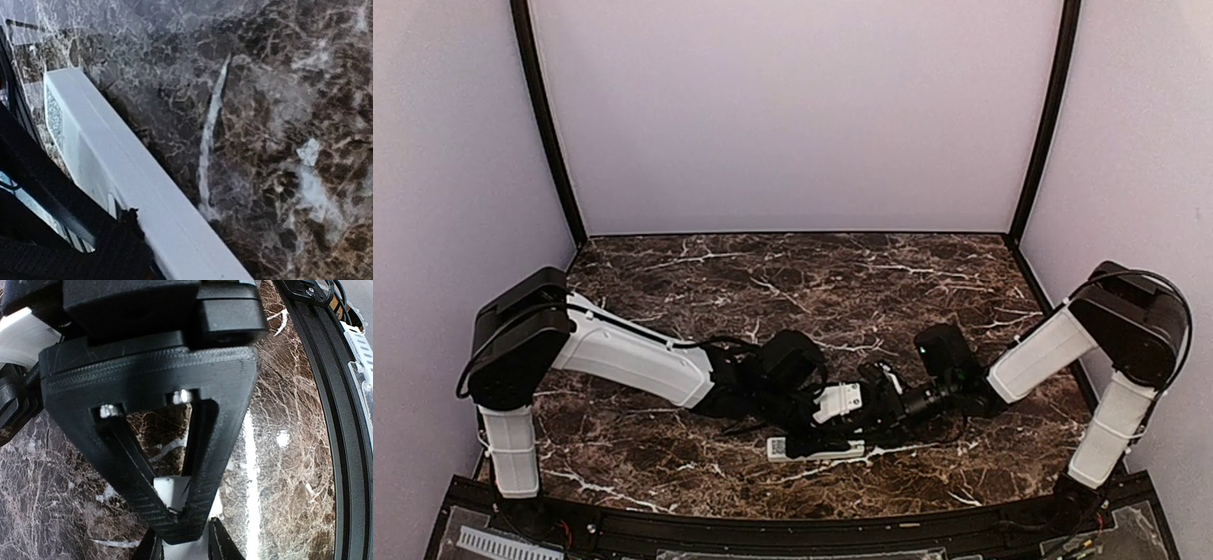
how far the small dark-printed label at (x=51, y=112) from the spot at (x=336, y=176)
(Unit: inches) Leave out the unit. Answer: 5.3
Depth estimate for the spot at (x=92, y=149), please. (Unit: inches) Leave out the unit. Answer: 4.9
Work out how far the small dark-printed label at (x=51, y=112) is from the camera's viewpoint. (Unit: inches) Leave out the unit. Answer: 6.4
